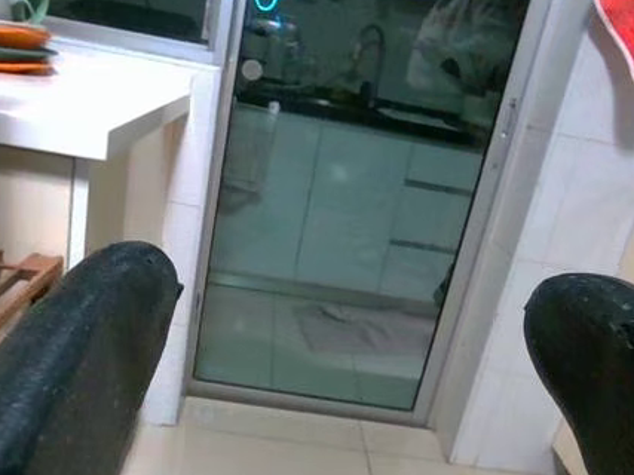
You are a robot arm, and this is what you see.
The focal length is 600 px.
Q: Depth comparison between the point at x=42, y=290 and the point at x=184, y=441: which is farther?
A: The point at x=184, y=441.
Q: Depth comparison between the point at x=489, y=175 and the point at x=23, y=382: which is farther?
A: The point at x=489, y=175.
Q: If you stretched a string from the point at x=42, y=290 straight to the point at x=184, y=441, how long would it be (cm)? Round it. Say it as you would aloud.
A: Seventy-five centimetres.
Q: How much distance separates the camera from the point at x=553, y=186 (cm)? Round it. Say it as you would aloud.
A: One hundred twenty-one centimetres.
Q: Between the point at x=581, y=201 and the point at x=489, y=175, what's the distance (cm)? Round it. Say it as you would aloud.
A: Twenty centimetres.
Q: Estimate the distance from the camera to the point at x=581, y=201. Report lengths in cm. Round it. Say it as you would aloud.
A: One hundred twenty-two centimetres.
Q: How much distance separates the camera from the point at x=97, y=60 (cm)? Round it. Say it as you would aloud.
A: One hundred nine centimetres.
